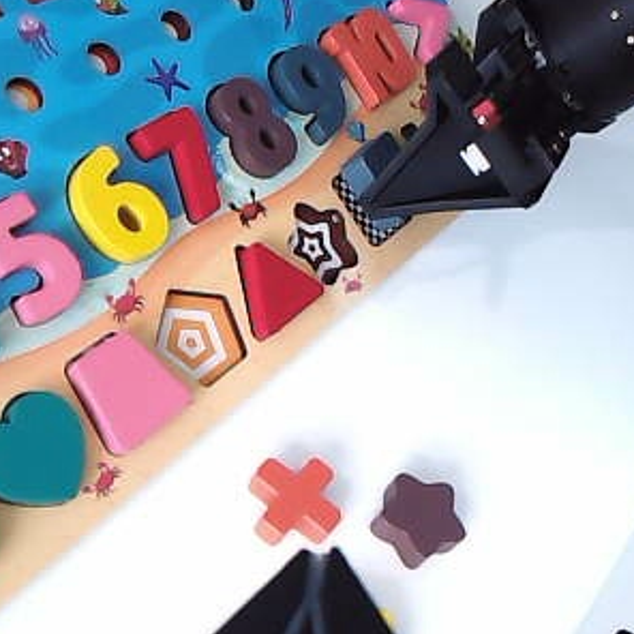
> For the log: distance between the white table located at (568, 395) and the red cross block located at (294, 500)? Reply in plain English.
Somewhere around 17.9 cm.
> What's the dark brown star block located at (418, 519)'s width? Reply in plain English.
Around 3.8 cm across.
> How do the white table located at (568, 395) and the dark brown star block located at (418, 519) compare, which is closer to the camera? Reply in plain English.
It's the dark brown star block.
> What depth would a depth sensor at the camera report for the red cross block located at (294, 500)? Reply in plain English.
Close to 38.9 cm.
